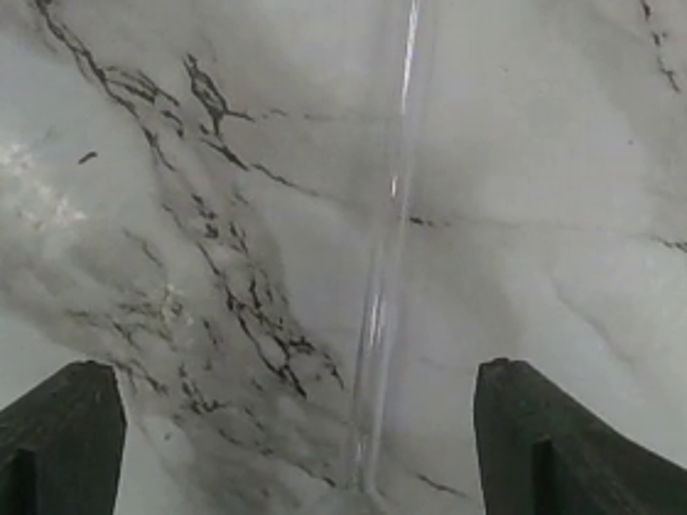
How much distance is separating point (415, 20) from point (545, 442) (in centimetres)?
10.2

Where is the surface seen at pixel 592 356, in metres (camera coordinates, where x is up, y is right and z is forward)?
(-0.020, 0.049, 0.192)

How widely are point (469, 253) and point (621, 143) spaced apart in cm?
3.6

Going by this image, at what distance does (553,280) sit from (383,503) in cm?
5.7

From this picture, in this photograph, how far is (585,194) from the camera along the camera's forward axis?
189 millimetres

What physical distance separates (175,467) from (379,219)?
0.066m

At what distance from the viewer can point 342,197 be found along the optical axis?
19.2 cm

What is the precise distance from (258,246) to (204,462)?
1.81 inches

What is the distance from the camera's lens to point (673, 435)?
19.2cm

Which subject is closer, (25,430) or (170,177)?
(25,430)

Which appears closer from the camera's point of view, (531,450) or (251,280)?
(531,450)

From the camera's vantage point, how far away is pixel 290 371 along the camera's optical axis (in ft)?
0.641

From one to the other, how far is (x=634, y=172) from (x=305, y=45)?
69 mm

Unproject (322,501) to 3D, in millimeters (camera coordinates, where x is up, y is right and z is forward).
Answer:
(-50, -4, 197)

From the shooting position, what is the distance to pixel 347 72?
190mm

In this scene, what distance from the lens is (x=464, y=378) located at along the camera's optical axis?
193 millimetres

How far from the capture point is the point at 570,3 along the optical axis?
0.186 m

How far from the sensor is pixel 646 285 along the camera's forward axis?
19.0 centimetres

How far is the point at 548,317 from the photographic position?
0.191 m

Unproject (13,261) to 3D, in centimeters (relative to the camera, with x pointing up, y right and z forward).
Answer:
(-0.1, -6.8, 19.7)
